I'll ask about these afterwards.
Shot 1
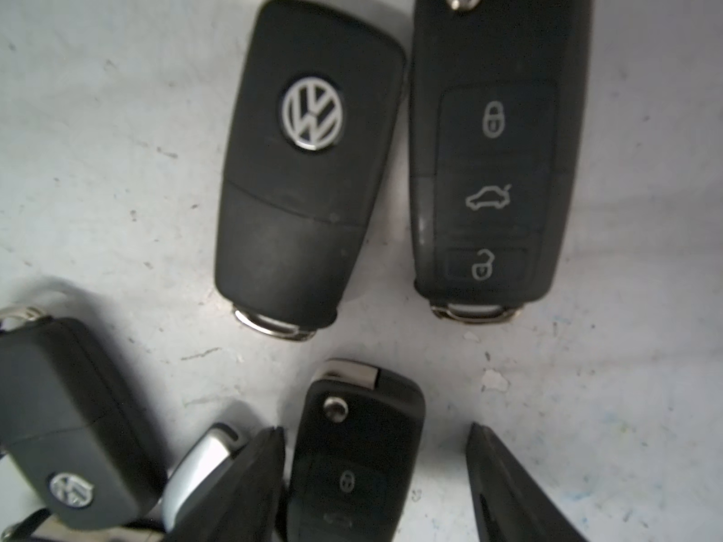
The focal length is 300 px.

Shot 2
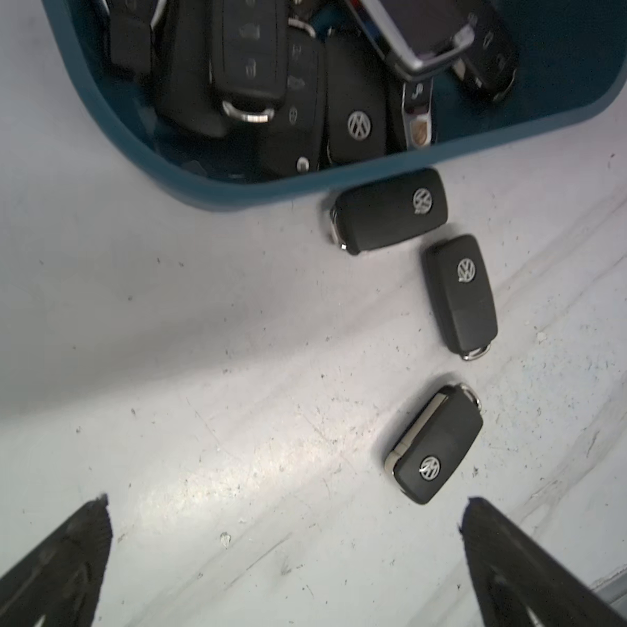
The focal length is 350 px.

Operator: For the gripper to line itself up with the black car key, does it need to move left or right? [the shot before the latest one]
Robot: right
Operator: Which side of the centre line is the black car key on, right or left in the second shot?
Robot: right
